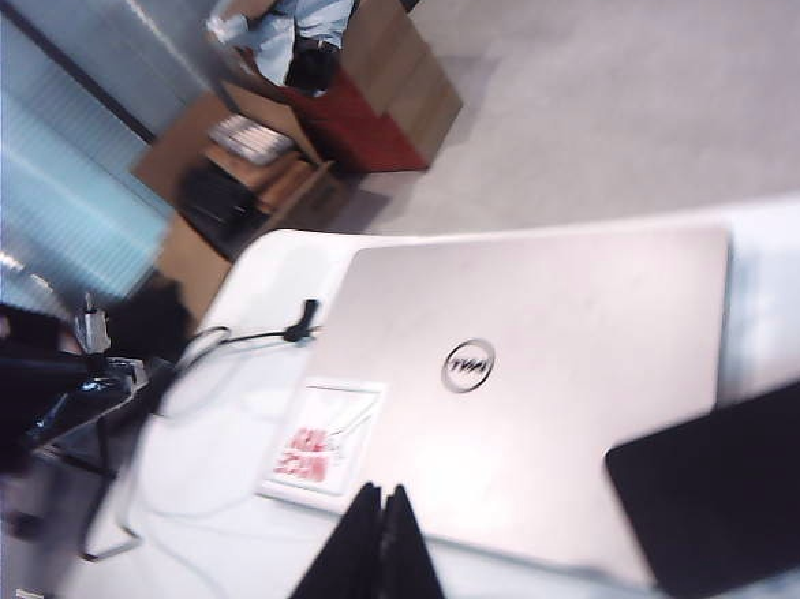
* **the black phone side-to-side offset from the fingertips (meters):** right by 0.15
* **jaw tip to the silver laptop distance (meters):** 0.33
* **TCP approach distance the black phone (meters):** 0.14
